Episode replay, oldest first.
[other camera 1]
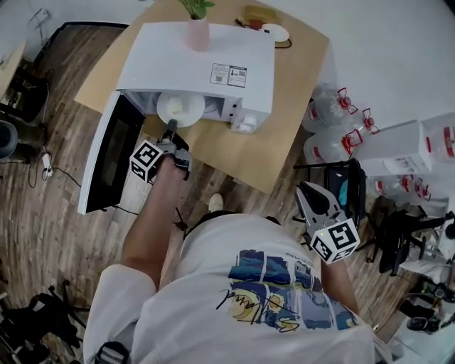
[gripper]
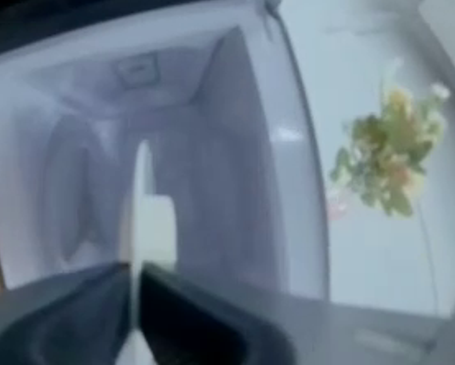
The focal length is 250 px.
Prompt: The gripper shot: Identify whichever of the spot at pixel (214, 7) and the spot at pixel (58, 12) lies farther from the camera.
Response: The spot at pixel (214, 7).

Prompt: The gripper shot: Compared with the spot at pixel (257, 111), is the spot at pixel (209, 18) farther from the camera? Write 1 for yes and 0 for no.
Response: 0

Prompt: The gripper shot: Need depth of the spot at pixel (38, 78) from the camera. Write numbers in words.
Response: Thirteen centimetres.

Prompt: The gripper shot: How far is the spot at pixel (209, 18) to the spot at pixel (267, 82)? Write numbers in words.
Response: Six centimetres.

